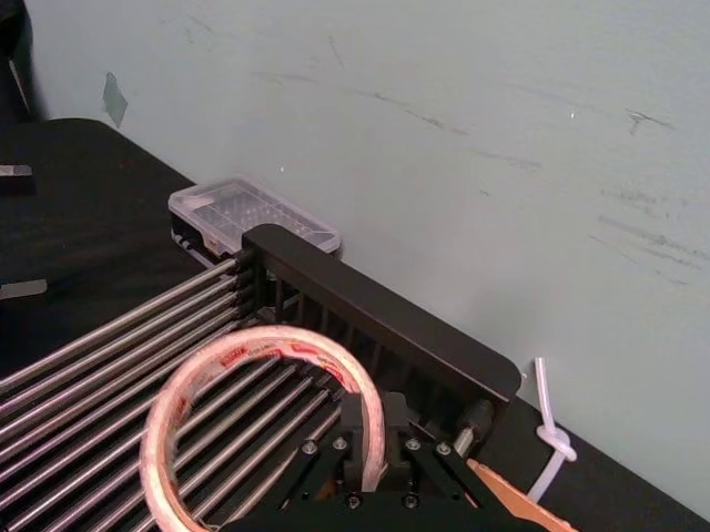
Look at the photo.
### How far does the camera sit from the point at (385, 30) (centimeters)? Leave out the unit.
30.5

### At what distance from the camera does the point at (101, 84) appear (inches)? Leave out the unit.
24.0

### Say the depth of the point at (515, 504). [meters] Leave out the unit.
0.248

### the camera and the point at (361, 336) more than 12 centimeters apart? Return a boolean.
true

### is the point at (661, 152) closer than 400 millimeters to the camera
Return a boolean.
true

